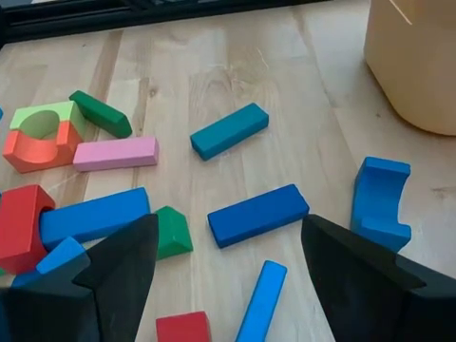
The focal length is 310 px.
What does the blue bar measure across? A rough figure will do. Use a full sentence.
The true width of the blue bar is 27mm.
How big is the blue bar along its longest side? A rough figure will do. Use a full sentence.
Measured end to end, the blue bar is approximately 72mm.
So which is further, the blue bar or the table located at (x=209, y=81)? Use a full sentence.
In this photo, of the blue bar and the table, the more distant one is the table.
